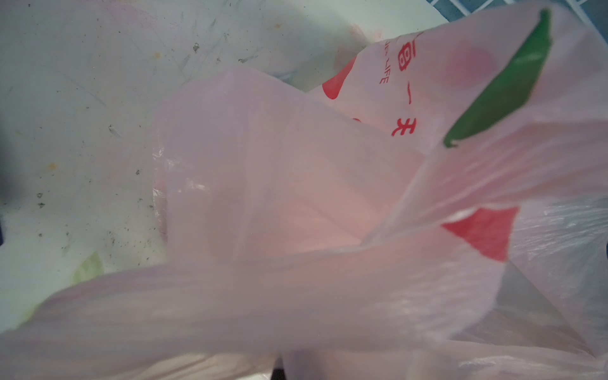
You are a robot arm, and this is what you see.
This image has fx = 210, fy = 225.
Is distance camera to pixel (46, 138) smaller than 0.3m?
1) No
2) Yes
2)

Is distance camera to pixel (107, 113) smaller than 0.33m?
1) Yes
2) No
1)

Is distance camera to pixel (445, 13) smaller than 0.5m?
1) No
2) Yes
2)

Is distance camera to pixel (113, 13) smaller than 0.3m?
1) Yes
2) No
1)

Is distance camera to pixel (134, 75) smaller than 0.3m?
1) No
2) Yes
2)

Is distance camera to pixel (63, 99) smaller than 0.3m?
1) No
2) Yes
2)

